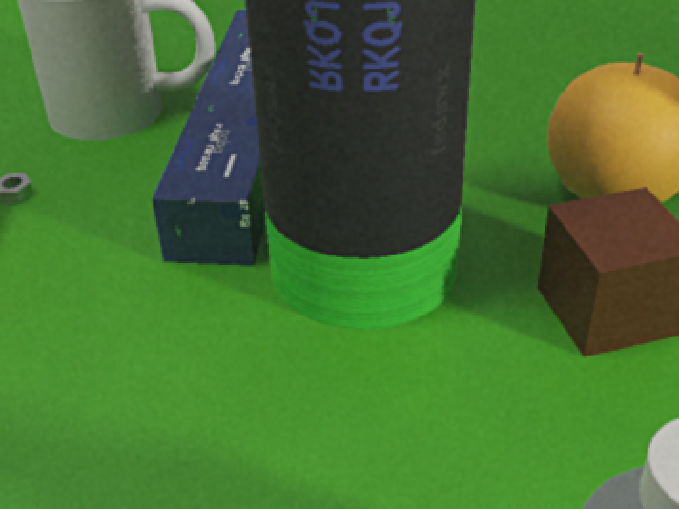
i need the depth for the mug located at <102, 42>
1. 0.50 m
2. 0.88 m

1. 0.50 m

Distance of the mug located at <102, 42> relative to the nut located at <14, 189>?
1. 0.05 m
2. 0.09 m
3. 0.03 m

2. 0.09 m

How far away does the nut located at <14, 189> sit from the point where this was shot?
1. 0.49 m
2. 0.92 m

1. 0.49 m

Report the depth value at the spot at <246, 143>.
1. 0.21 m
2. 0.46 m

2. 0.46 m

does the spot at <241, 420> exceed 0.2 m in distance from the camera
1. Yes
2. No

1. Yes

